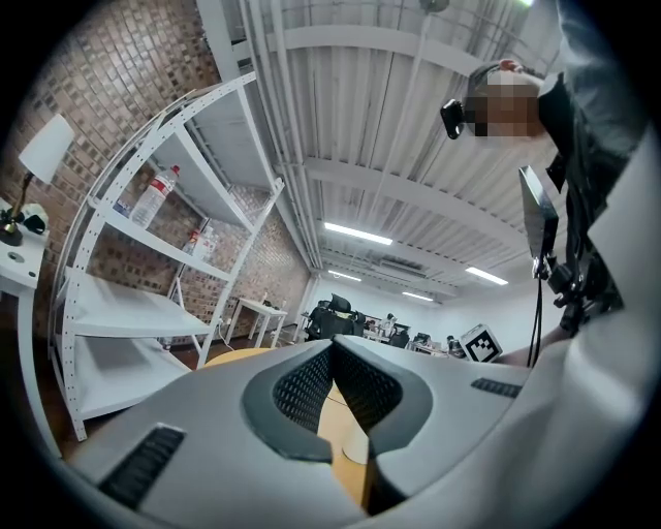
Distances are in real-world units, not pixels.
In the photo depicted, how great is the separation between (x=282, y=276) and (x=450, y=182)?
347.4cm

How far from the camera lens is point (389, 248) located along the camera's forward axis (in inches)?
128.60

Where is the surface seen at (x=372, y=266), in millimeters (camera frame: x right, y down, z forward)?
(1117, 29, 4249)

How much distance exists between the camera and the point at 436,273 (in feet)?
12.330

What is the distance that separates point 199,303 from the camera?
1.375 metres

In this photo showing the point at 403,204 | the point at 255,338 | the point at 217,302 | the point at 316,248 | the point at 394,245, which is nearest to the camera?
the point at 217,302

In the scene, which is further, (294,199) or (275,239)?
(275,239)

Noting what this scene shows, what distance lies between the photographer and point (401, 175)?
1.775 m

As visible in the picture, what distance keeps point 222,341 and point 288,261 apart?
2.151m

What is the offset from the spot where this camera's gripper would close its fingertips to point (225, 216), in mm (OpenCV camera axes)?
(-797, -414, 889)

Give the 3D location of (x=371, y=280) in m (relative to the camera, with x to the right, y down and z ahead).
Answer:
(1.174, 0.466, 4.579)

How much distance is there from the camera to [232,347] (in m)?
1.862

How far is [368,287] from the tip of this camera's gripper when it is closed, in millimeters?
4647

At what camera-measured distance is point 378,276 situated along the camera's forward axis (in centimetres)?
451.0

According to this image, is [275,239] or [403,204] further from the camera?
[275,239]

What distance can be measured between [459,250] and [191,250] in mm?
4076

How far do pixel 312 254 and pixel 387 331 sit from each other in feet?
9.586

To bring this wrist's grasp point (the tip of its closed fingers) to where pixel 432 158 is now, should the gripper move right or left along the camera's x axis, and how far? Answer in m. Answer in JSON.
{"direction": "right", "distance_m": 1.142}

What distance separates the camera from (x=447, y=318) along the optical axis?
3.895 meters

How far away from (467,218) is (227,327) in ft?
12.093

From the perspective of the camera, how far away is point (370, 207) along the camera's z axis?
8.431 feet

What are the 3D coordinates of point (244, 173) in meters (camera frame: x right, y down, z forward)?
(-0.733, -0.769, 1.090)

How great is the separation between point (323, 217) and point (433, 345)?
4.050m

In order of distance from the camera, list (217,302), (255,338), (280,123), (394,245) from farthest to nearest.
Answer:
(394,245) > (255,338) > (217,302) > (280,123)

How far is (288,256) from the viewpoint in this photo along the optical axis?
3.431 metres

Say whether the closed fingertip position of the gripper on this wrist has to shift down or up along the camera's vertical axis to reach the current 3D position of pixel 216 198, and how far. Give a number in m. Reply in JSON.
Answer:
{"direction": "up", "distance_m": 0.452}

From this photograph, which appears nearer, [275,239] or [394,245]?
[275,239]
